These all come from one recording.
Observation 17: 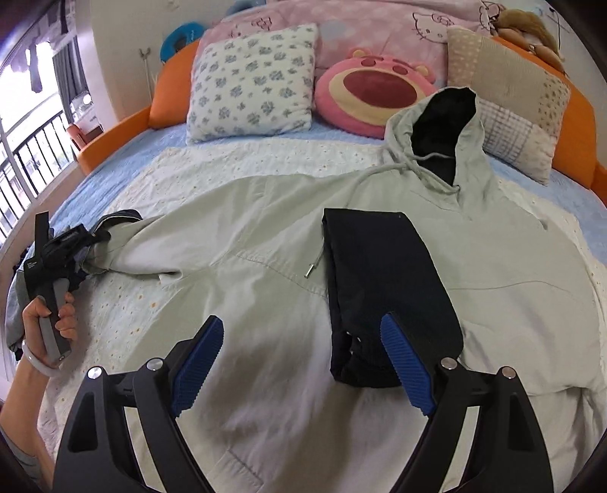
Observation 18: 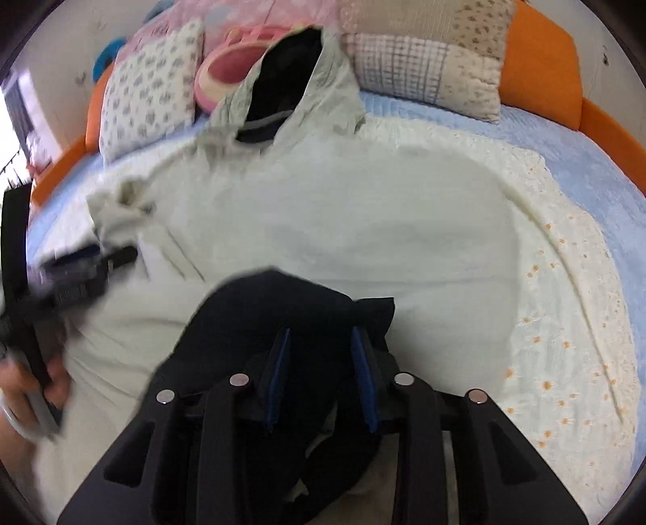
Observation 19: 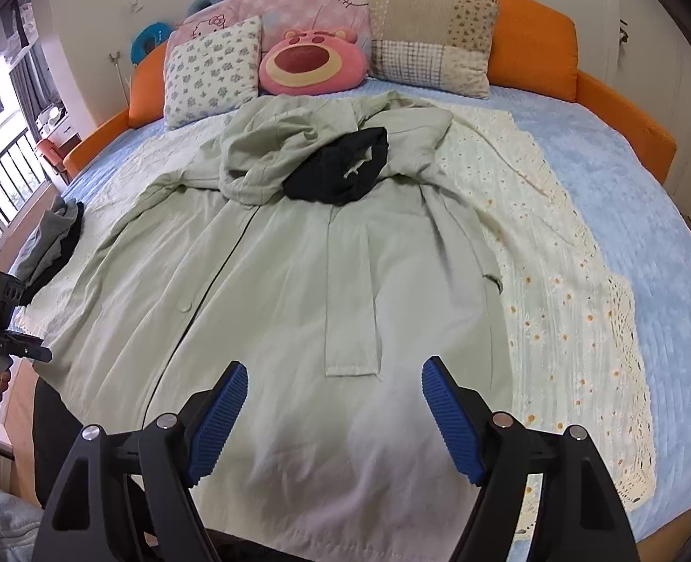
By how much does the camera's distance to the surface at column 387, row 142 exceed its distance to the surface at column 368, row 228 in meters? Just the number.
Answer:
0.084
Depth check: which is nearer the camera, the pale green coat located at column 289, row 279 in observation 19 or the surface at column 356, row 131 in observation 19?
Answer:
pale green coat located at column 289, row 279 in observation 19
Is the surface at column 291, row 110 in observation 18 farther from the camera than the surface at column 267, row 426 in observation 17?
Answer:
yes
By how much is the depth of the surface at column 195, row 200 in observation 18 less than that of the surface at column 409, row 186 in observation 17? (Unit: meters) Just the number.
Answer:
0.060
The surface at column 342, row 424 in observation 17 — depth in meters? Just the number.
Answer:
0.130
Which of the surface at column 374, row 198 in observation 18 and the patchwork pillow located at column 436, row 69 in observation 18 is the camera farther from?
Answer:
patchwork pillow located at column 436, row 69 in observation 18
